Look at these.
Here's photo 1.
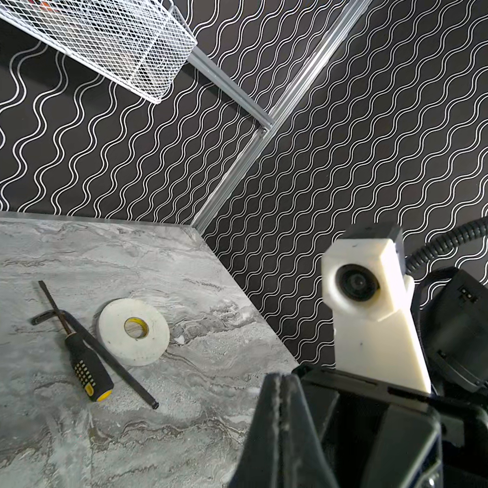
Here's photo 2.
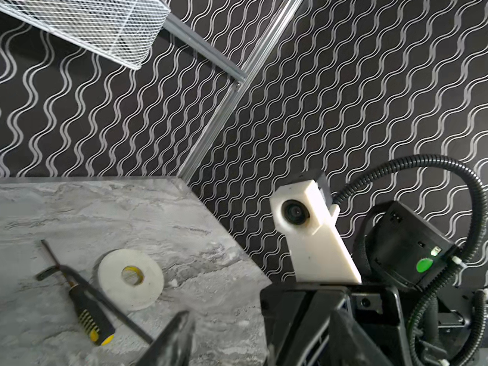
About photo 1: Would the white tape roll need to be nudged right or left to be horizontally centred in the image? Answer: right
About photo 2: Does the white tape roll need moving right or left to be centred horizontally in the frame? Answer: right
